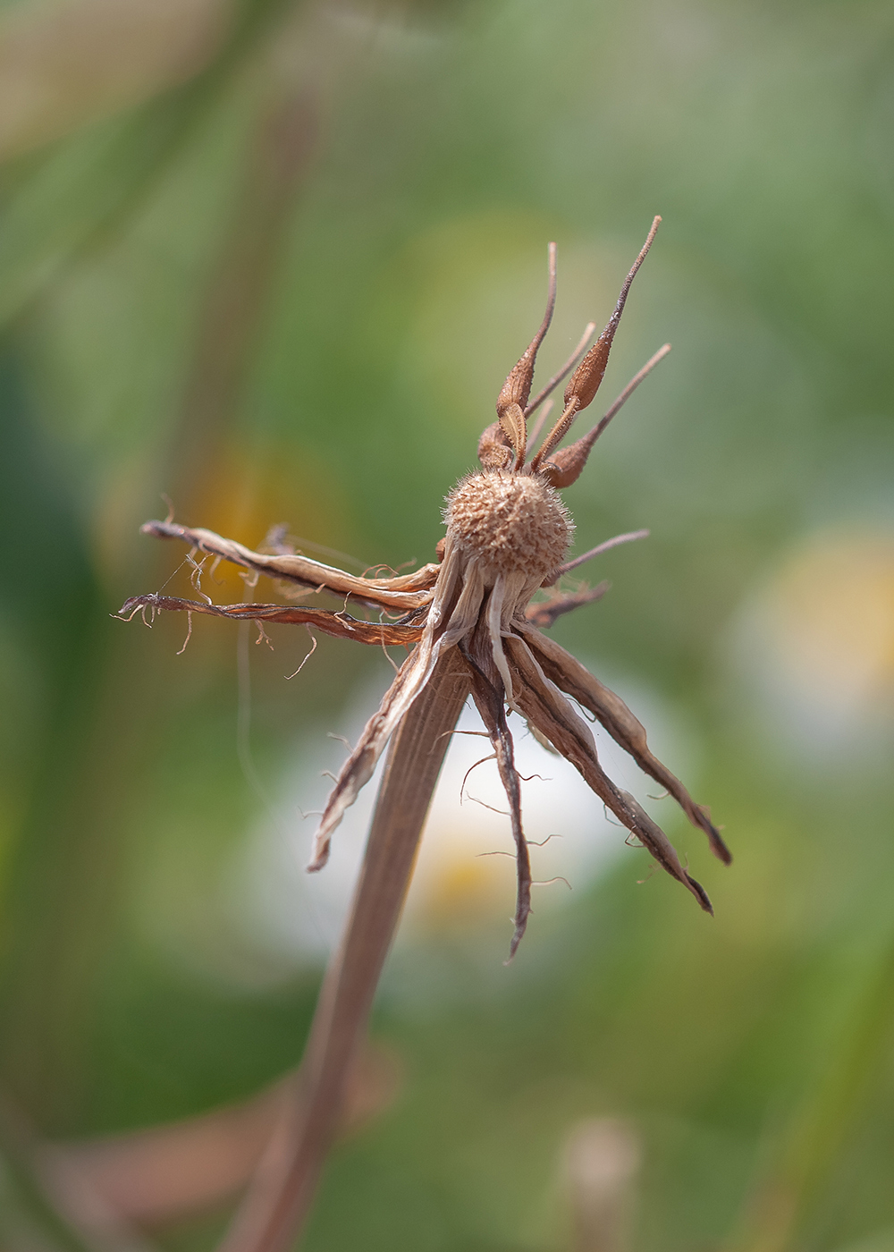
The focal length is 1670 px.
**Question:** In this photo, does the papery dried leaf seen at <283, 619> lie less than 4.3 inches from the point the shot was taken from? True or false?
**Answer:** true

**Question:** From the camera, how far is the dried seed head?
**Answer:** roughly 3.2 inches

**Question:** Please report the distance between the lens and the spot at pixel <553, 705>.
**Answer:** roughly 3.3 inches

